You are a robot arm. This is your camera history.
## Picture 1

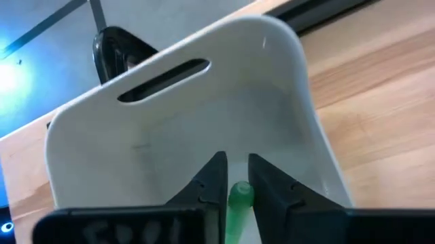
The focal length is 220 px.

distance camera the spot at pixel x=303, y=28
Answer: 0.147m
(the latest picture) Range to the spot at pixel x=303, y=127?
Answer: 0.147m
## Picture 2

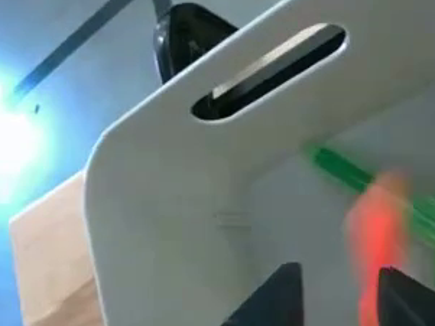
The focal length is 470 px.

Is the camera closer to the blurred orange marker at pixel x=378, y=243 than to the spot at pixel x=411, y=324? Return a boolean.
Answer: false
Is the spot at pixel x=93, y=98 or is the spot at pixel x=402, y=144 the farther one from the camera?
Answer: the spot at pixel x=93, y=98
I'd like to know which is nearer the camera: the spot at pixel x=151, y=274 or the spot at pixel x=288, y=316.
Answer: the spot at pixel x=288, y=316
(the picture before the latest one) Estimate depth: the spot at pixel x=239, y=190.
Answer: 0.095m
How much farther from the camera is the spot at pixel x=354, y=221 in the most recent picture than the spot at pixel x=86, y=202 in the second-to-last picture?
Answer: 0.052m
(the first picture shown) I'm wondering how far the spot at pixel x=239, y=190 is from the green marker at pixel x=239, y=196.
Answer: 0.003m
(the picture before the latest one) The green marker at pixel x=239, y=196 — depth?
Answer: 0.095m
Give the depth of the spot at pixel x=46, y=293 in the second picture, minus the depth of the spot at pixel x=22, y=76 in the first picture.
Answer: -1.154m
